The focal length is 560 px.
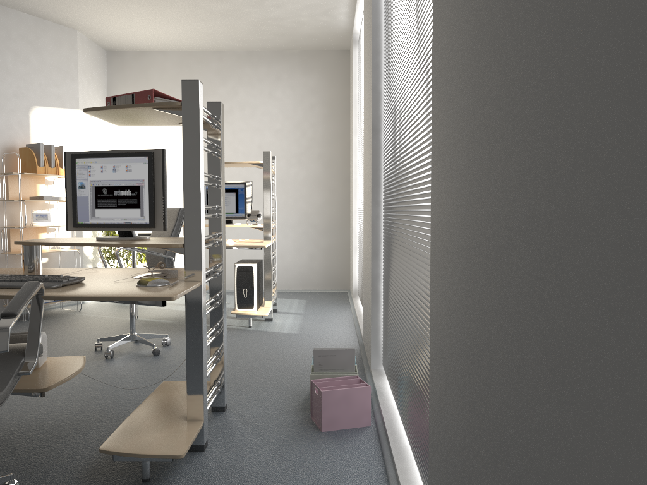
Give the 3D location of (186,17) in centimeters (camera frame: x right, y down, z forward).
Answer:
(-140, -229, 572)

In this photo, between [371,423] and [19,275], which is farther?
[371,423]

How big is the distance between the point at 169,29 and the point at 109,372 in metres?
4.04

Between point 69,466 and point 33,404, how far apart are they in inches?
35.0

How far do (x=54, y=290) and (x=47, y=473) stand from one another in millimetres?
741

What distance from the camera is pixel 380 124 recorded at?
335 cm

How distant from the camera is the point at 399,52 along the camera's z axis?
256 centimetres

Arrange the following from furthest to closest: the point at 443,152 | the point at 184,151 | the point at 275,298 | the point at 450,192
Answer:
the point at 275,298, the point at 184,151, the point at 443,152, the point at 450,192

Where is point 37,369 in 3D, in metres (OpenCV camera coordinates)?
(-1.35, 0.60, 2.65)

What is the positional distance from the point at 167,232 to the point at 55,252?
2501 millimetres

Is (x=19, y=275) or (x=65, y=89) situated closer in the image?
(x=19, y=275)

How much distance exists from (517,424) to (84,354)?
3.85m

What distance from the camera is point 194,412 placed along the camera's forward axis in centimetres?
237

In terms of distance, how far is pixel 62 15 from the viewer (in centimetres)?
563

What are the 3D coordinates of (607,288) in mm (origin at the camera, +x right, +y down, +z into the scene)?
(256, 41, 504)

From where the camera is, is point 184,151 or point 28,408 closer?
point 184,151

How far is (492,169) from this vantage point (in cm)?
86

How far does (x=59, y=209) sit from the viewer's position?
596 centimetres

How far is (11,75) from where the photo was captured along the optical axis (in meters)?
5.46

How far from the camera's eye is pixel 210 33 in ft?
20.4

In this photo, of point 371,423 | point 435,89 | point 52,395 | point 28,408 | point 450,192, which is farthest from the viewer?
point 52,395

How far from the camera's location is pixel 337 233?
700 cm

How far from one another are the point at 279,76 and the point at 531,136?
257 inches
